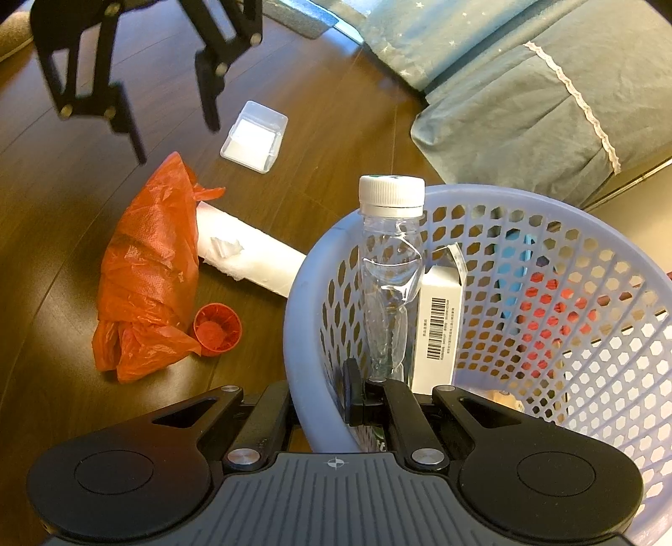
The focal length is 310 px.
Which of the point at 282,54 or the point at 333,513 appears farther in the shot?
the point at 282,54

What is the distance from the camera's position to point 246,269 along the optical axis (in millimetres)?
249

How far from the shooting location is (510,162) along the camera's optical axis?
56.2 cm

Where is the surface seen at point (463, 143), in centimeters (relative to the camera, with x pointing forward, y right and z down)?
(60.7, 30.7, -35.1)

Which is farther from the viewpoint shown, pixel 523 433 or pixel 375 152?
pixel 375 152

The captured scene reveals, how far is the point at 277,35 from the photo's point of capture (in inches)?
18.94

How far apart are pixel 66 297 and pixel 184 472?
0.18 meters

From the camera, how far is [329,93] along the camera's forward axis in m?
0.48

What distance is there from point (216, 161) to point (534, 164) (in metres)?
0.63

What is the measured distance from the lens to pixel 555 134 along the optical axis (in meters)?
0.48

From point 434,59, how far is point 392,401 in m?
0.93

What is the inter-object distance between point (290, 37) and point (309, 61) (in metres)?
0.11

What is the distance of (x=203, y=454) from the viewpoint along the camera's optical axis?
0.06 m

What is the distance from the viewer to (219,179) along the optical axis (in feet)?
0.90

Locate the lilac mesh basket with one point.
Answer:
[302,319]

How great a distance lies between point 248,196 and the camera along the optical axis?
0.29 m

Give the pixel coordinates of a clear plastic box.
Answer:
(254, 136)

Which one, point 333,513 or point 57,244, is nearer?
point 333,513

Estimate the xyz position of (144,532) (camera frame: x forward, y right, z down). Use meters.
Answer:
(0.034, -0.029, 0.037)

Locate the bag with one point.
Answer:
[147,273]

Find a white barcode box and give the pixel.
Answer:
(439, 332)

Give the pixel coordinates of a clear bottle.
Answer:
(390, 273)
